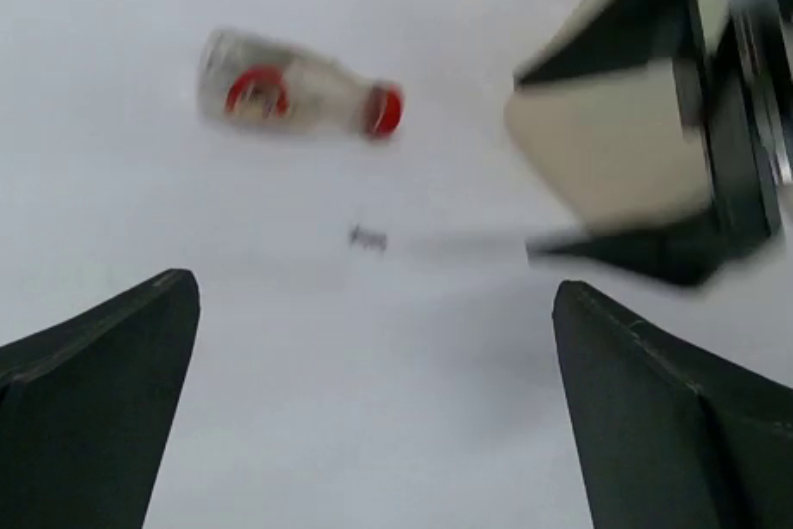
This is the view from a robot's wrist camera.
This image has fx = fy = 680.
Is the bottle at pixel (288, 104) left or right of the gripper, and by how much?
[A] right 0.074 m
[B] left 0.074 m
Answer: [B] left 0.074 m
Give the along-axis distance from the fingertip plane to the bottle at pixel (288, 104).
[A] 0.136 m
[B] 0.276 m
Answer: [B] 0.276 m
